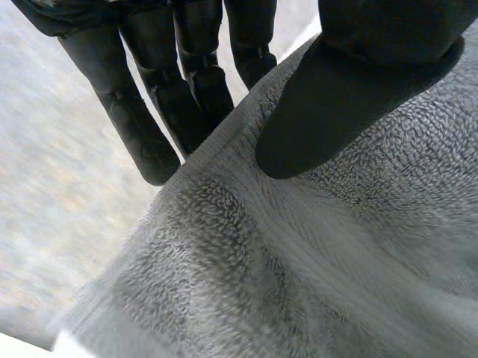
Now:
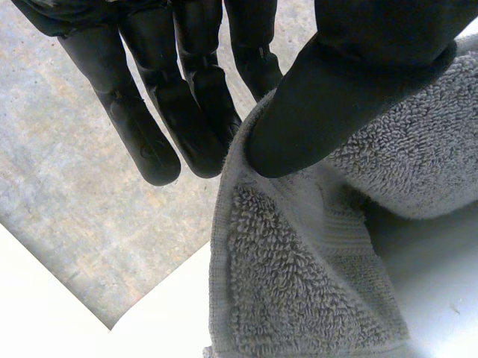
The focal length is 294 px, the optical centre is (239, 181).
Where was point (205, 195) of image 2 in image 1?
[127, 186]
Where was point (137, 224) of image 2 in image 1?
[55, 233]
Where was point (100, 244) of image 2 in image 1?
[13, 265]
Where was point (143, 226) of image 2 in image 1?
[63, 233]
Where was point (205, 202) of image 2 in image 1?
[128, 194]
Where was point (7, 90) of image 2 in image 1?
out of view
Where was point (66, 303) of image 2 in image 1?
out of view
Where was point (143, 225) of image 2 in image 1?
[62, 233]
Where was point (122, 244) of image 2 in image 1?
[42, 258]
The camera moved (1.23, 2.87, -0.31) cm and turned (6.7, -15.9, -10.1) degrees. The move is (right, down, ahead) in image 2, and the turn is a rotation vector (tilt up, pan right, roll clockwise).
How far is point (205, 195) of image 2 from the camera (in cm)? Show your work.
Match in image 1: (127, 186)
Lens distortion: small
Corrected for the turn = (127, 186) rotated by (-6.7, 15.9, 10.1) degrees = (211, 208)
Shift in y = 208 - 195 = 13 px
Pixels from centre = 208 - 181 = 27 px
Depth = (focal length · move down - pixels from centre · move ahead) / shift = (294 · 2.87 - 27 · (-0.31)) / 13 = (843.78 - (-8.37)) / 13 = 852.15 / 13 = 65.5 cm
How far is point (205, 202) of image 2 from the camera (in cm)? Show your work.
Match in image 1: (128, 194)
Lens distortion: small
Corrected for the turn = (128, 194) rotated by (-6.7, 15.9, 10.1) degrees = (210, 215)
Shift in y = 215 - 202 = 13 px
Pixels from centre = 215 - 181 = 34 px
Depth = (focal length · move down - pixels from centre · move ahead) / shift = (294 · 2.87 - 34 · (-0.31)) / 13 = (843.78 - (-10.54)) / 13 = 854.32 / 13 = 65.7 cm
